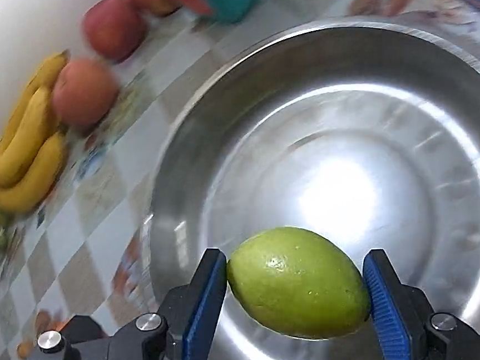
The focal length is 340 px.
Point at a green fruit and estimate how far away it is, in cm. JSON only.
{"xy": [291, 278], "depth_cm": 9.8}
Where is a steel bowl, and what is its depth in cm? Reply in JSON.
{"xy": [362, 132], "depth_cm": 19.8}
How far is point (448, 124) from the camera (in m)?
0.17
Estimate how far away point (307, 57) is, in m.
0.21
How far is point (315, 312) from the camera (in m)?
0.10
